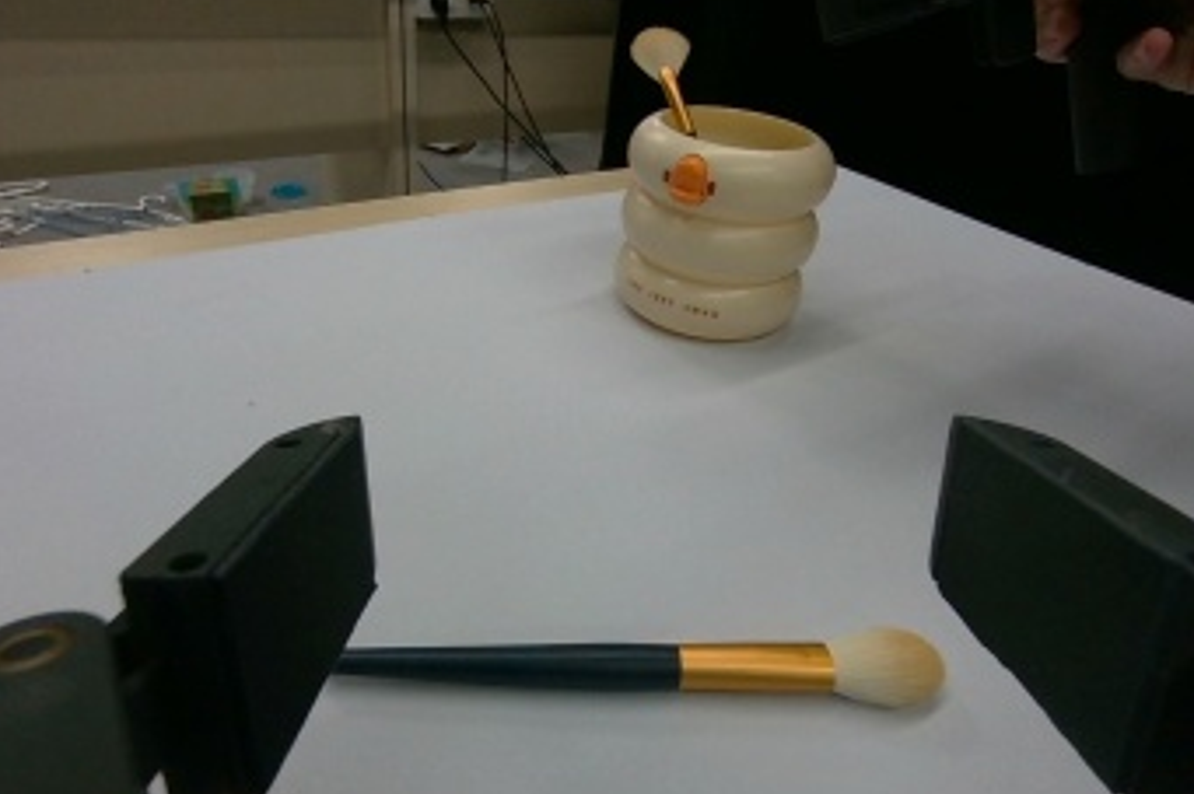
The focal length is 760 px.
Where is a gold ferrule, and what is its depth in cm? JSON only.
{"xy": [772, 666], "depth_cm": 22.2}
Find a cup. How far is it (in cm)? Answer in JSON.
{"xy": [733, 183], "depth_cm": 34.5}
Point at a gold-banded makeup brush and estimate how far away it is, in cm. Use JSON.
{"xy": [877, 666], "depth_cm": 22.0}
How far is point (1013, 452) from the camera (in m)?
0.09
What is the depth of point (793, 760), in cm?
21.0
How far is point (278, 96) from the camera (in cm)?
160.4
